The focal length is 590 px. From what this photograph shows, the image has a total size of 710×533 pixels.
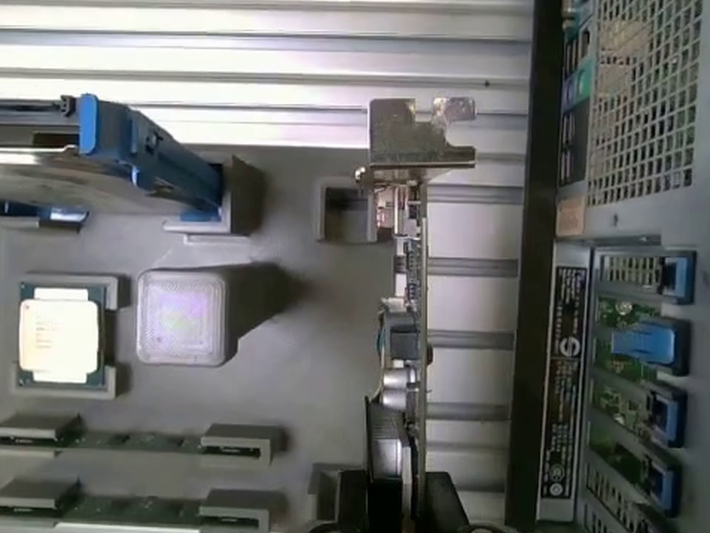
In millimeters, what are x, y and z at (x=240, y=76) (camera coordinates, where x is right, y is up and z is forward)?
(-62, 103, 317)

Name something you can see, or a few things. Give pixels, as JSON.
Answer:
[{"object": "gpu", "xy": [405, 332]}]

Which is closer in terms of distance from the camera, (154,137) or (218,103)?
(154,137)

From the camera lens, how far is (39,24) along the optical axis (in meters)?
0.321

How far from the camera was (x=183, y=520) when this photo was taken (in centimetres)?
30.1

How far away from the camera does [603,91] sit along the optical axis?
0.240 meters

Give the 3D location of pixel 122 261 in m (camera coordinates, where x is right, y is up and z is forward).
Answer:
(-0.125, 0.003, 0.314)

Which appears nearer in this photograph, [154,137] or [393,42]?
[154,137]

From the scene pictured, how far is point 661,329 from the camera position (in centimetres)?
17.3

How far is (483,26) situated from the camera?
311mm

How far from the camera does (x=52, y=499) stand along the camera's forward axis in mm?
295

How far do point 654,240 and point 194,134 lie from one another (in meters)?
0.234

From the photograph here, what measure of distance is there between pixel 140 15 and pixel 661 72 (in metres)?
0.264

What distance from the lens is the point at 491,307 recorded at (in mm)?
314

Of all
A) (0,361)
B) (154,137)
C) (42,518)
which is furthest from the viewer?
(0,361)

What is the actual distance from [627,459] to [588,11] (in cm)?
19.5

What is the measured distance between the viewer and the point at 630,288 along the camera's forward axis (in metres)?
0.252

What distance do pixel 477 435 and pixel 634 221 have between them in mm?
158
